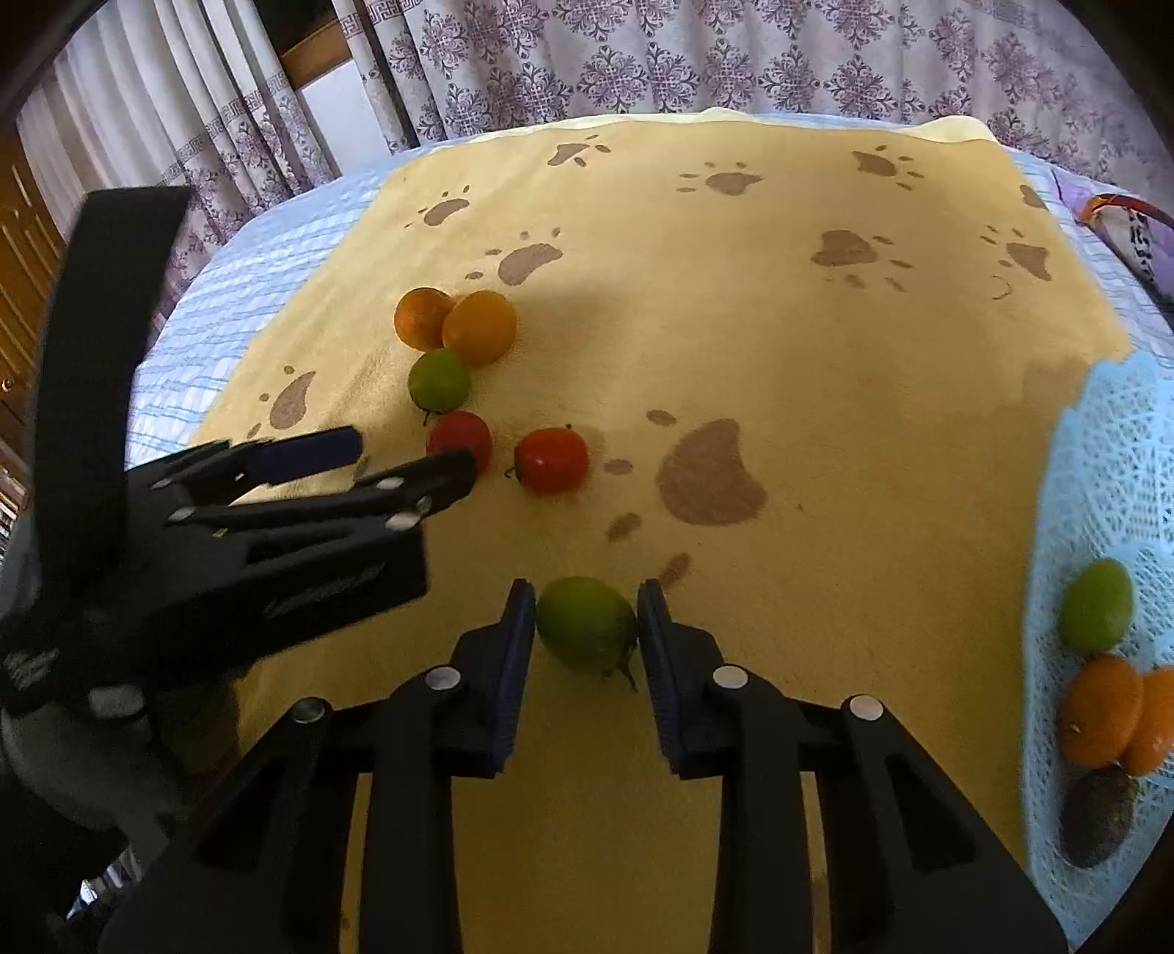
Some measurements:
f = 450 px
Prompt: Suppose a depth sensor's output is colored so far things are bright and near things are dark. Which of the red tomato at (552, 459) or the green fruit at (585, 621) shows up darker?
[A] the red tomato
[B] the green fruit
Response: B

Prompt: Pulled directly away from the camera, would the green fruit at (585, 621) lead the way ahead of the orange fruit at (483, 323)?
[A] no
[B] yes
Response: A

